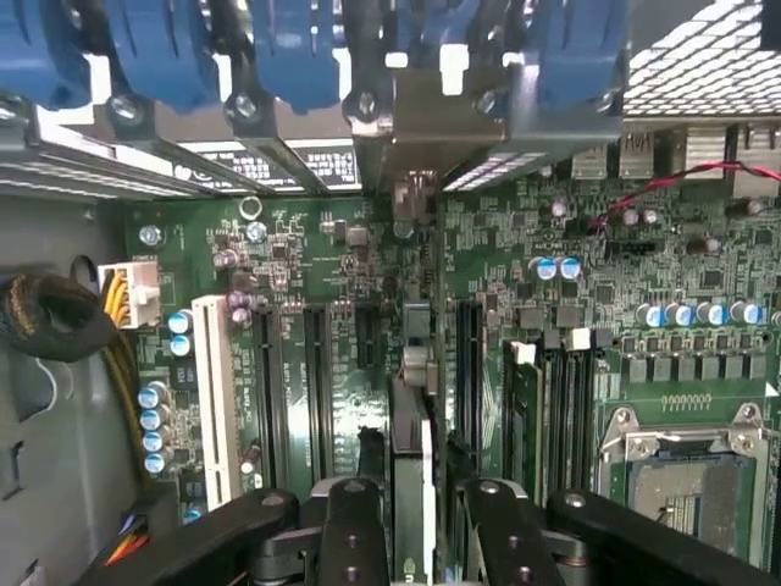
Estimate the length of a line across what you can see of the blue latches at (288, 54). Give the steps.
Physical span ≈ 1.1 cm
Opposite edges: (256, 58), (331, 51)
Apparent span = sqrt((331 - 256)^2 + (58 - 51)^2) = 75 px
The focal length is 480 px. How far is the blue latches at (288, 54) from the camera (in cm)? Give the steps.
Depth = focal length * physical span / apparent span = 480 * 1.1 / 75 = 7.0 cm
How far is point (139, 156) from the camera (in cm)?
10.6
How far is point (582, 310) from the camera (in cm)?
19.9
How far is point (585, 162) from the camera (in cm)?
17.6
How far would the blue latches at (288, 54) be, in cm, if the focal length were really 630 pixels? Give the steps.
Depth = focal length * physical span / apparent span = 630 * 1.1 / 75 = 9.2 cm
